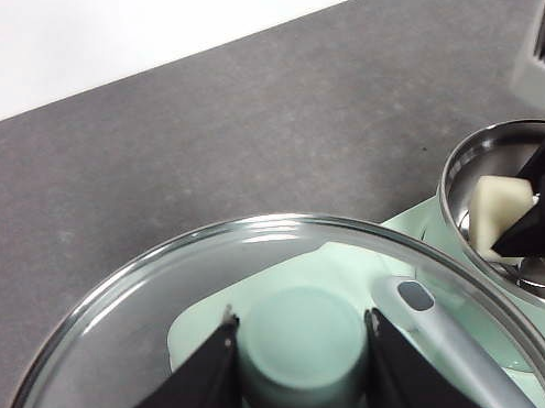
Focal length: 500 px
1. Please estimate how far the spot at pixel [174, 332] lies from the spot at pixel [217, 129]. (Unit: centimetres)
approximately 41.9 centimetres
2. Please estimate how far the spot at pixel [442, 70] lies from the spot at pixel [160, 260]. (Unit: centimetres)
approximately 54.4 centimetres
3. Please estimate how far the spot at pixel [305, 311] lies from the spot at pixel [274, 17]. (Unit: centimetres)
approximately 62.9 centimetres
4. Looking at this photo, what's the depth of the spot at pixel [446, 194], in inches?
approximately 12.8 inches
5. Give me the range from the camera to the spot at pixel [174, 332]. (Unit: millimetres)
approximately 169 millimetres
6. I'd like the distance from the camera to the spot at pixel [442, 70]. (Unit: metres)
approximately 0.617 metres
